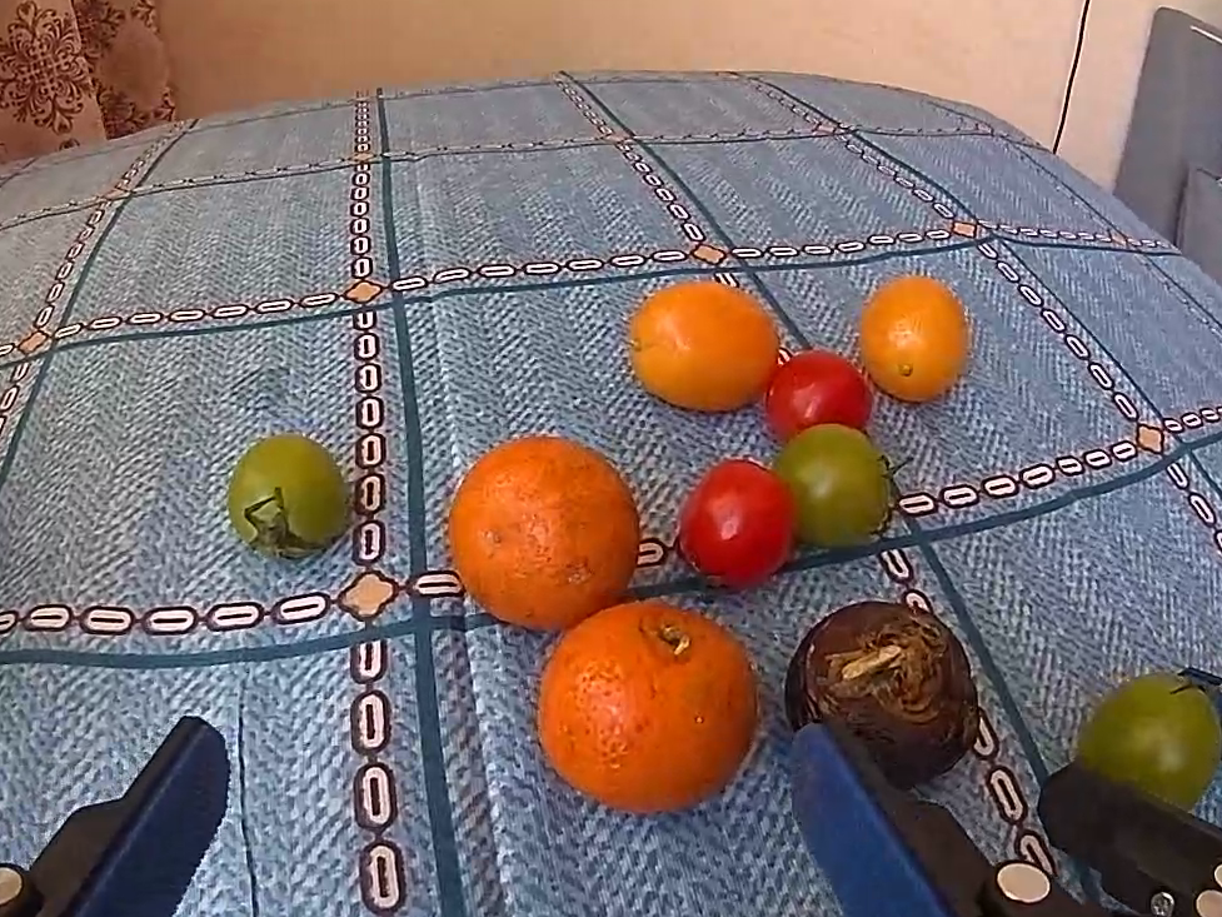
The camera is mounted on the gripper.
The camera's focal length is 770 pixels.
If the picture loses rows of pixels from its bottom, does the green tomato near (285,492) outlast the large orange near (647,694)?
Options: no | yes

yes

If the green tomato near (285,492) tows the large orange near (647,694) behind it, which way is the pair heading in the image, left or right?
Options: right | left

left

